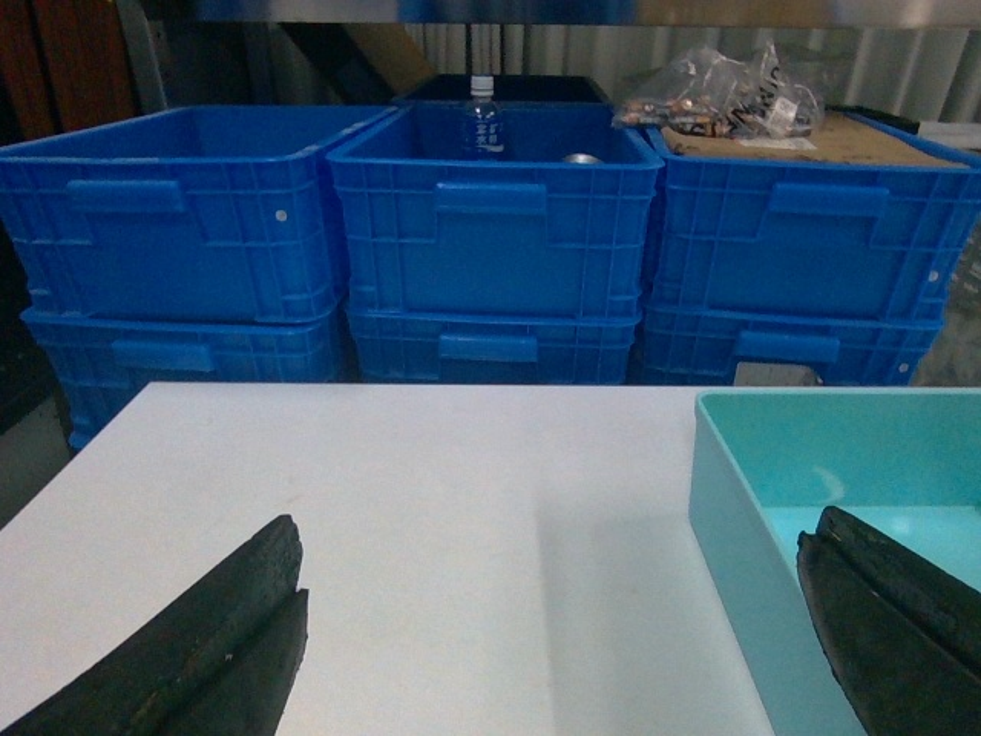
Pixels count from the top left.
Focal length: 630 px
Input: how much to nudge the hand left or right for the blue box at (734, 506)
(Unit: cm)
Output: Roughly 12.3 cm to the right.
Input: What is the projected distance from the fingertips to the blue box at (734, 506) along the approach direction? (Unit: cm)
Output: The blue box at (734, 506) is 19.3 cm ahead.
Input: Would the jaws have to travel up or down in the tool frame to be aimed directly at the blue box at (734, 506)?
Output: It's down.
